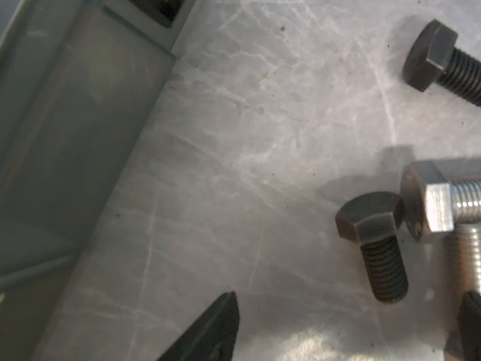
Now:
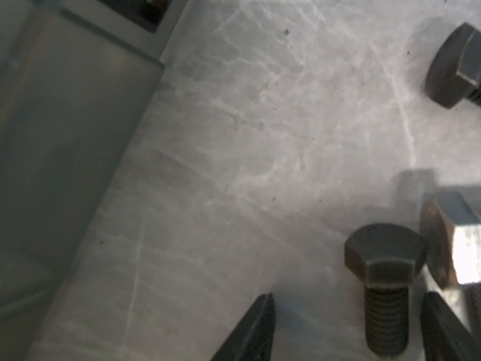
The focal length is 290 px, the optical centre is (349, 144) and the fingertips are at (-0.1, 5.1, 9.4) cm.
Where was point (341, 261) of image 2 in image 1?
[334, 227]
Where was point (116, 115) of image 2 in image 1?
[135, 99]
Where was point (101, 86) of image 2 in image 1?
[126, 72]
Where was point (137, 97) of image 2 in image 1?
[154, 85]
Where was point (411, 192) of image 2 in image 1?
[393, 166]
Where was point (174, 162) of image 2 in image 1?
[184, 143]
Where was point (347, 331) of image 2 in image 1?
[339, 287]
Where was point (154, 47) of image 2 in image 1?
[168, 41]
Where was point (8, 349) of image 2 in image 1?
[36, 308]
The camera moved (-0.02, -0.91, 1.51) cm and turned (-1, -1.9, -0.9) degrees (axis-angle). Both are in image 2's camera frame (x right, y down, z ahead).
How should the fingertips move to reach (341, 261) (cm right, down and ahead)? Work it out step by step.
Match in image 1: (334, 227)
Lens distortion: small
Corrected for the turn = (334, 227) rotated by (1, 1.9, 0.9) degrees = (342, 221)
Parallax in y = 221 - 261 = -40 px
Pixels from centre = 221 - 144 = 77 px
Depth = (focal length * move down - pixels from centre * move ahead) / parallax = (290 * (-0.91) - 77 * 1.51) / (-40) = (-263.9 - 116.27) / (-40) = -380.17 / (-40) = 9.5 cm
Right of the camera: about -0.3 cm
Down from the camera: about 3.6 cm
From the fingertips = (right, down, depth) - fingertips = (-0.3, 3.6, 9.5) - (-0.1, 5.1, 9.4) = (-0.2, -1.5, 0.1) cm
Between the fingers? maybe
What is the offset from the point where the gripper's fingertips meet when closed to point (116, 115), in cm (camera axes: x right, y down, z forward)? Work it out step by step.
Match in image 1: (135, 99)
Lens distortion: small
Corrected for the turn = (135, 99) rotated by (1, 1.9, 0.9) degrees = (150, 92)
Parallax in x = 150 - 116 = 34 px
Pixels from centre = 150 - 349 = -199 px
Depth = (focal length * move right - pixels from centre * move ahead) / parallax = (290 * (-0.02) - (-199) * 1.51) / 34 = (-5.8 - (-300.49)) / 34 = 294.69 / 34 = 8.7 cm
Right of the camera = (x - centre x) * depth / focal length = (116 - 349) * 8.7 / 290 = -7.0 cm
Down from the camera = (y - centre y) * depth / focal length = (115 - 144) * 8.7 / 290 = -0.9 cm
From the fingertips = (right, down, depth) - fingertips = (-7.0, -0.9, 8.7) - (-0.1, 5.1, 9.4) = (-6.9, -6.0, -0.7) cm
Between the fingers? no
